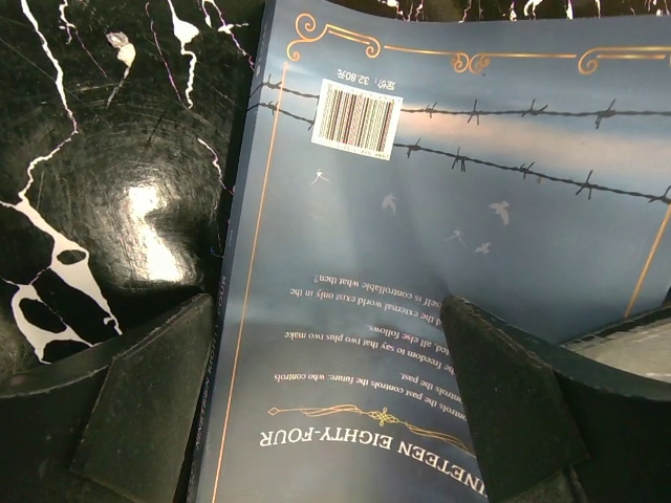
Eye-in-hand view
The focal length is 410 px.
Pixel (x=621, y=118) — depth?
a. 0.13 meters
b. 0.34 meters
c. 0.21 meters
d. 0.57 meters
Answer: a.
Which is at a greater distance from the camera, pixel (x=520, y=436) or pixel (x=107, y=65)?
a. pixel (x=520, y=436)
b. pixel (x=107, y=65)
Answer: b.
Compute the depth of pixel (x=633, y=151) in camera coordinates.
a. 0.06 meters
b. 0.13 meters
Answer: b.
How much distance separates the camera from pixel (x=390, y=174)?
a. 0.30 meters
b. 0.07 meters
c. 0.15 meters
Answer: c.
